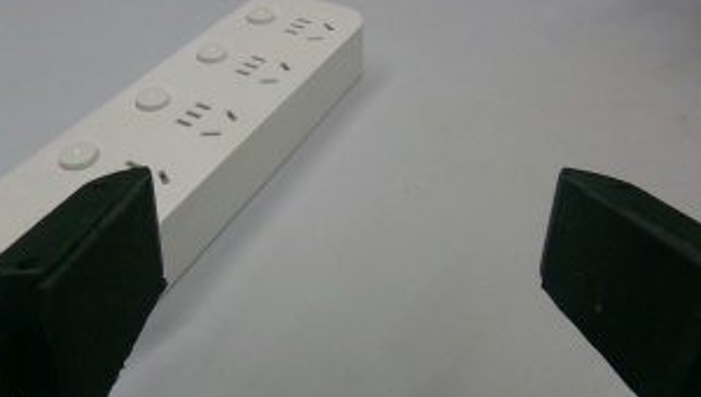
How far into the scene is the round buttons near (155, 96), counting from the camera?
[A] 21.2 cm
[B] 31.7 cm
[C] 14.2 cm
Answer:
A
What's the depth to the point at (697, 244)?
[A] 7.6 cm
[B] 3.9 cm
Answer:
A
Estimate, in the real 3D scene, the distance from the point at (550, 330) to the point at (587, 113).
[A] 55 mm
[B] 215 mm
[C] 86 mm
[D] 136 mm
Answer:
D
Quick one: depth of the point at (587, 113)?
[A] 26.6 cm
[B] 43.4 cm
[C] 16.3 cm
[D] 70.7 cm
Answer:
A
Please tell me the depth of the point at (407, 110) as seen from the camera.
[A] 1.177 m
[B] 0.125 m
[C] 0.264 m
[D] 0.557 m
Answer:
C
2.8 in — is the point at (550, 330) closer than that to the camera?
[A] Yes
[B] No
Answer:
B
